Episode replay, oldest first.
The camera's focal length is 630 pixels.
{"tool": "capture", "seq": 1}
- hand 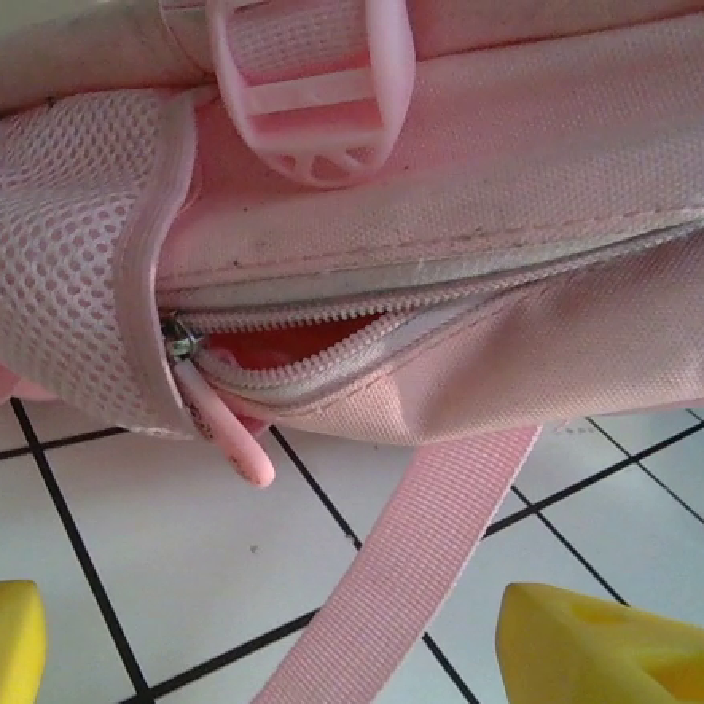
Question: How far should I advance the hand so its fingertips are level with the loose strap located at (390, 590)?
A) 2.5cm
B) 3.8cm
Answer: B)

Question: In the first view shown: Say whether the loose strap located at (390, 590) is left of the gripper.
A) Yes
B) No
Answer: B)

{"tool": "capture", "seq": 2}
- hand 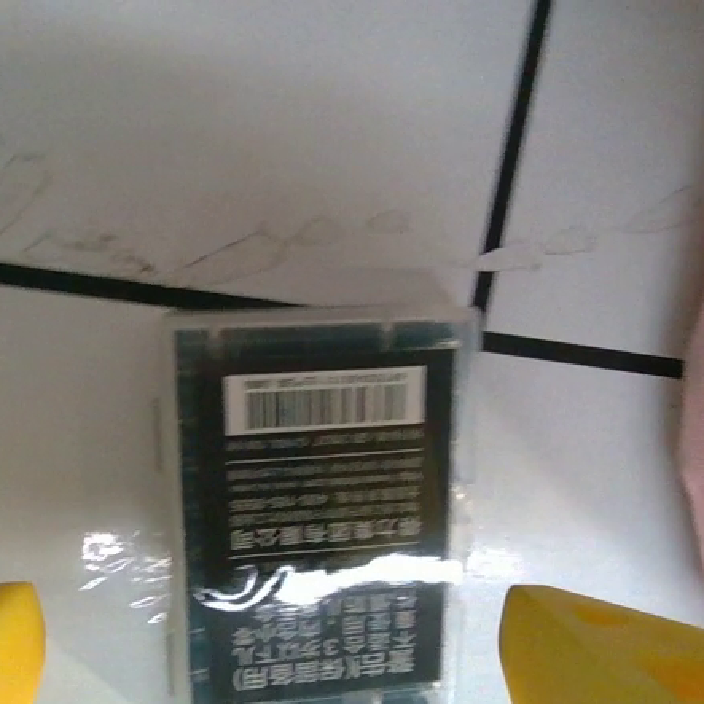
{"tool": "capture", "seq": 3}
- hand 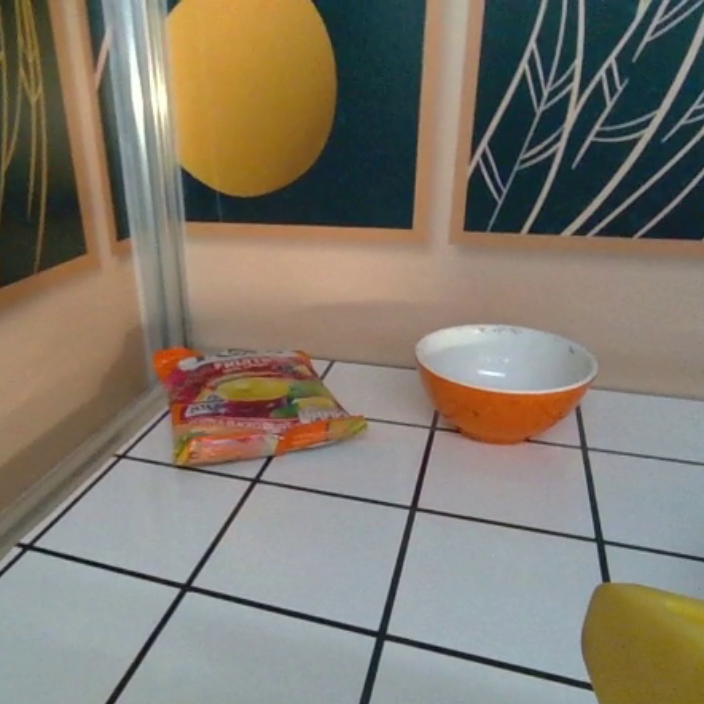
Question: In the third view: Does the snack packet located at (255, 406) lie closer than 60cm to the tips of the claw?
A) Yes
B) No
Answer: A)

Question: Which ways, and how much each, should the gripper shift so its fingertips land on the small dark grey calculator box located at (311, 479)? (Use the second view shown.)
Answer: Right: 0.7cm, up: 0.9cm and forward: 2.2cm

